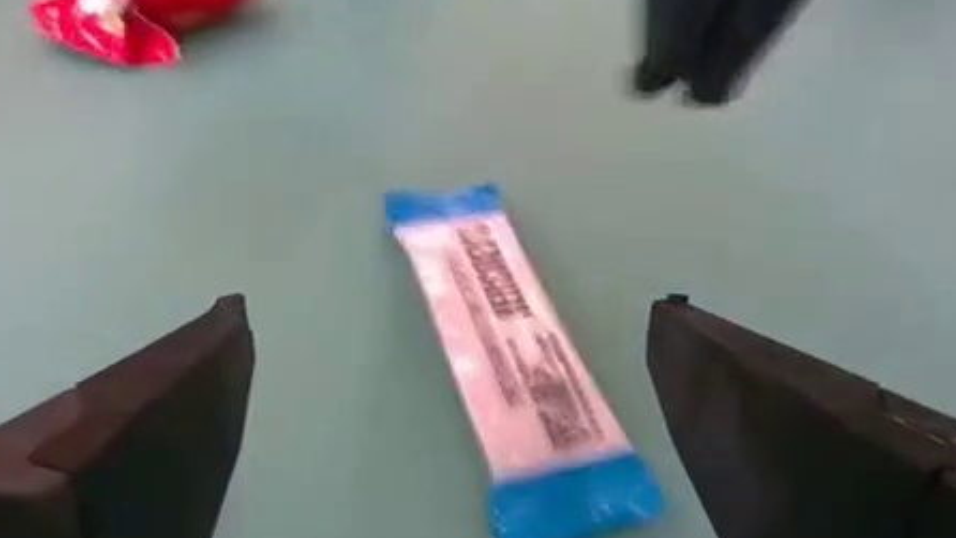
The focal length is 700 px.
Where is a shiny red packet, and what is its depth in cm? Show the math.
Pixel: (88, 20)
Edges: (37, 25), (159, 25)
Size in pixels = 159 - 37 = 122 px
Real size ~ 4.1 cm
Distance from the camera = focal length * real size / size in pixels = 700 * 4.1 / 122 = 23.5 cm
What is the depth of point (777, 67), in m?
0.246
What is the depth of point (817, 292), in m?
0.172
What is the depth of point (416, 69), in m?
0.235
